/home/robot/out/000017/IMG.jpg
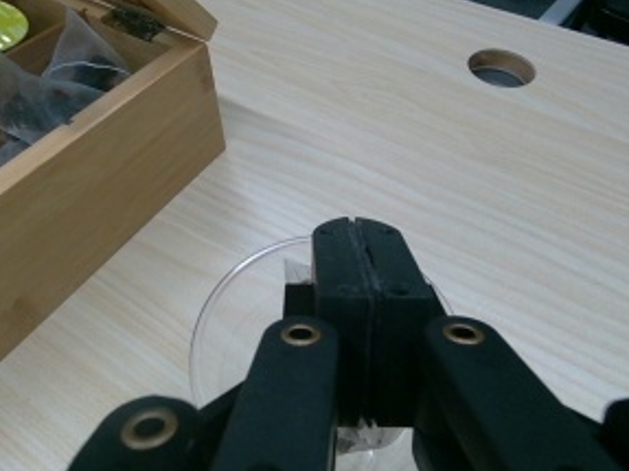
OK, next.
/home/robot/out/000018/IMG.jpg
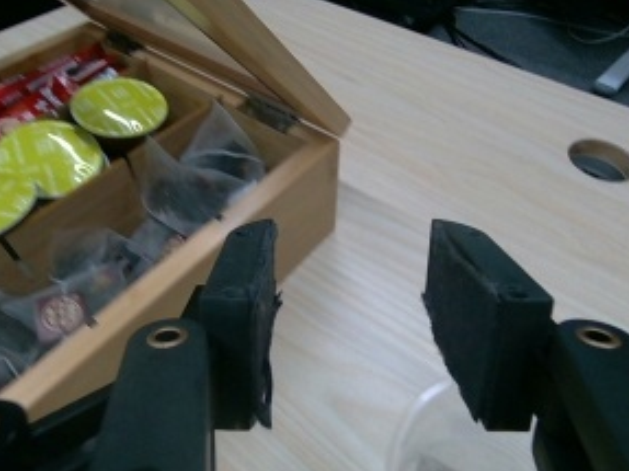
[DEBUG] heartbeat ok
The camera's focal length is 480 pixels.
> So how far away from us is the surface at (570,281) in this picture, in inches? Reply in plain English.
The camera is separated from the surface at (570,281) by 11.4 inches.
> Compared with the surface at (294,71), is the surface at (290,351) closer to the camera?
no
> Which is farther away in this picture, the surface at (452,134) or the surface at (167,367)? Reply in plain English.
Looking at the surface at (452,134) and the surface at (167,367), the one further back is the surface at (452,134).
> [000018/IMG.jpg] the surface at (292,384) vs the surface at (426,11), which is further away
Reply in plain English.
Comparing the surface at (292,384) with the surface at (426,11), the object at greater depth is the surface at (426,11).
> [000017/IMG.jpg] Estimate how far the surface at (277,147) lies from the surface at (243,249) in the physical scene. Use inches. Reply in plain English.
The straight-line distance between the surface at (243,249) and the surface at (277,147) is 3.2 inches.
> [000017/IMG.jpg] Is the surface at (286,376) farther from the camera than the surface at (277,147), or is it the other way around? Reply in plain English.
Measured from the camera, the farther of the surface at (286,376) and the surface at (277,147) is the surface at (277,147).
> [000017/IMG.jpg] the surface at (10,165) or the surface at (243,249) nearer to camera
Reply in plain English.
Of the surface at (10,165) and the surface at (243,249), nearest the camera position is the surface at (10,165).
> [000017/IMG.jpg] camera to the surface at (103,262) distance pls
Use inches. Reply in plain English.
The surface at (103,262) sits 9.8 inches from the camera.
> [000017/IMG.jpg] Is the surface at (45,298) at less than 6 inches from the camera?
no
